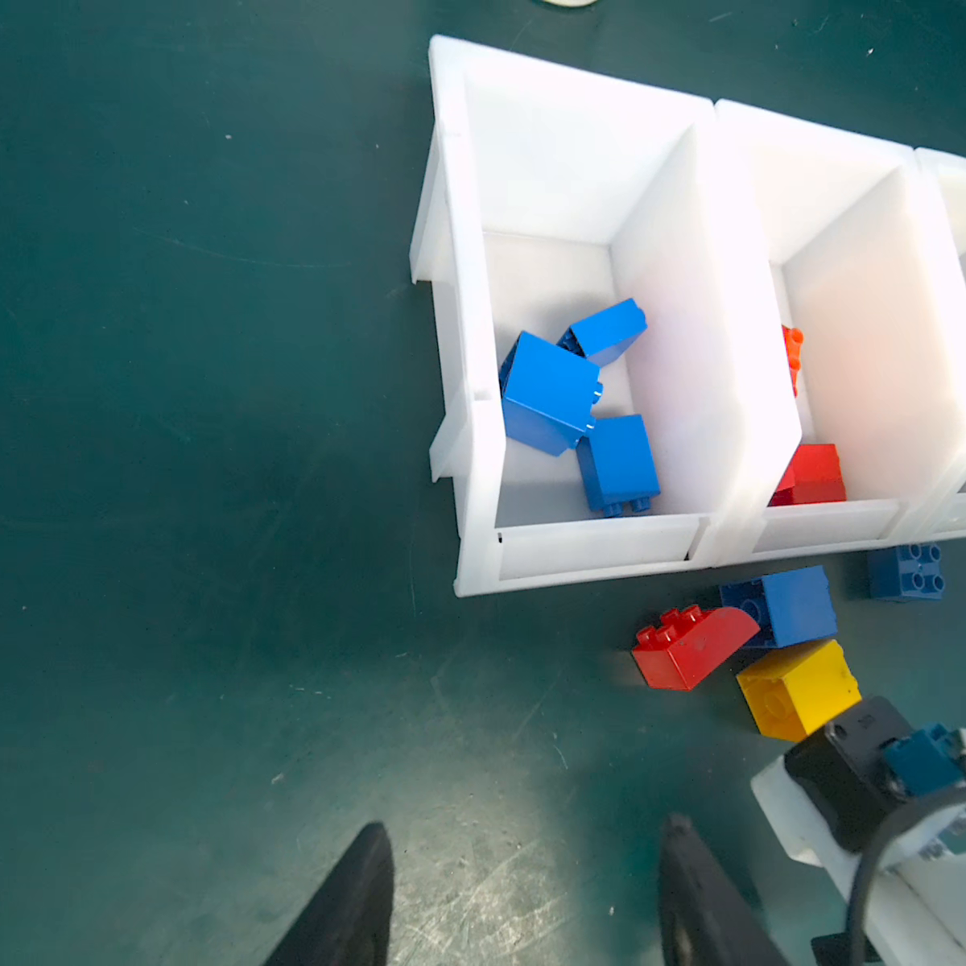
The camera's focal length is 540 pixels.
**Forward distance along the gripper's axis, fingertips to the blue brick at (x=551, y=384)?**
16.7 centimeters

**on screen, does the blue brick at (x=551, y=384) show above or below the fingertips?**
above

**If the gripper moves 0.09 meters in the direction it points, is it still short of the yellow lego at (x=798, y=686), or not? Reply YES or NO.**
YES

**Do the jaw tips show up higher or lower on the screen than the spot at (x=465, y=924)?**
higher

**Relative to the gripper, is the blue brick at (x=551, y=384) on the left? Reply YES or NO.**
NO

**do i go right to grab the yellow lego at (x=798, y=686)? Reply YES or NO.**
YES

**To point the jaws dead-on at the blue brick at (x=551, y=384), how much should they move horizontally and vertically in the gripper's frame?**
right by 1.4 centimeters and up by 2.9 centimeters

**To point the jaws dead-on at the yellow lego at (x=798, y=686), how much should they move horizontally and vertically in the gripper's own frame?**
right by 12.8 centimeters and down by 9.1 centimeters

